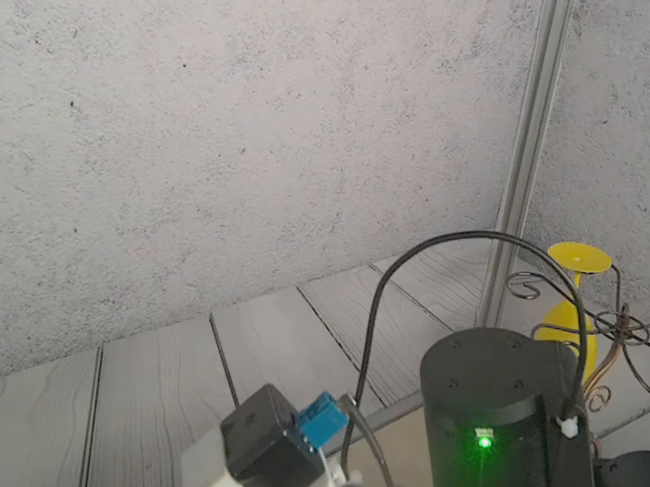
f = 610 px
point column 283, row 74 observed depth - 64.7 cm
depth reading for point column 181, row 1 - 54.6 cm
point column 478, row 58 depth value - 81.7 cm
deeper of point column 144, row 207 and point column 271, row 255 - Point column 271, row 255
distance point column 478, row 58 to point column 283, row 74 - 31.7 cm
point column 221, row 255 distance to camera - 70.9 cm
